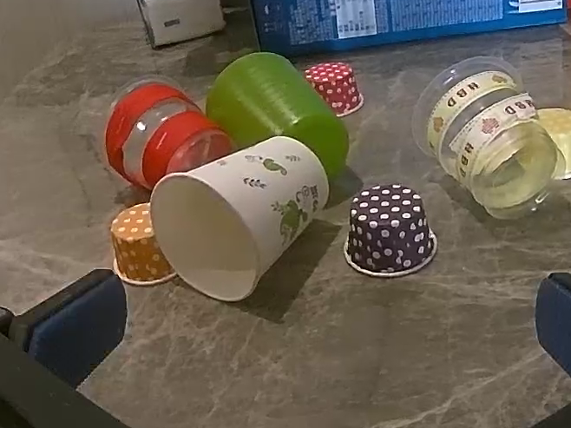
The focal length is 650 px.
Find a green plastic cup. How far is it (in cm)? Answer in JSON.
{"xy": [260, 98], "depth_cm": 39.3}
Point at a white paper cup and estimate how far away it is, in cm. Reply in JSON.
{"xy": [226, 220], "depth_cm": 29.8}
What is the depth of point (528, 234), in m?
0.338
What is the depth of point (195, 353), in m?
0.289
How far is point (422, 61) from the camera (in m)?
0.570
